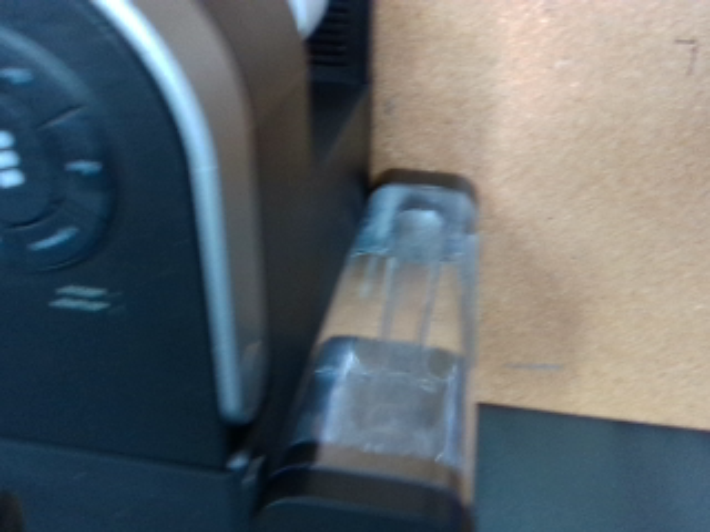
Say the depth of the spot at column 169, row 244. Approx. 7.2 in.
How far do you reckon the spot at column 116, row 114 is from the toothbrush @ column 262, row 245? Not in this picture.
Along the viewing direction, how far away is the button panel? Approx. 6.9 in.
Estimate the camera's range to the spot at column 549, row 508. Approx. 19.5 in.
